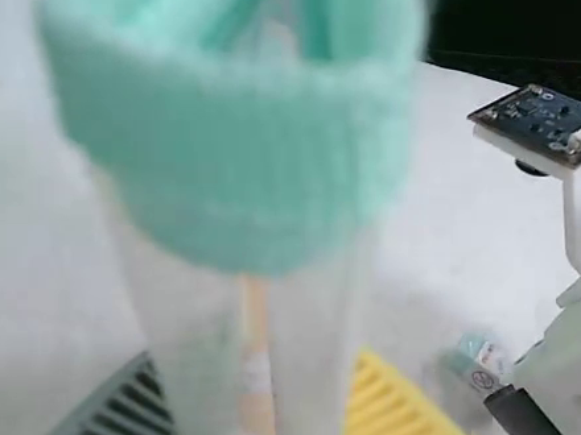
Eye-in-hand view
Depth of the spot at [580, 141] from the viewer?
The depth is 20.1 centimeters.
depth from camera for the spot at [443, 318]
30.3 centimeters from the camera.
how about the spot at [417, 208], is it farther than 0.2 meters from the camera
Yes.
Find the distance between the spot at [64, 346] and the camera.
I'd say 25.7 centimeters.
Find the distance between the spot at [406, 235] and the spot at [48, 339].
I get 19.3 centimeters.
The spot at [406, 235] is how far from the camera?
33.8 centimeters or so.
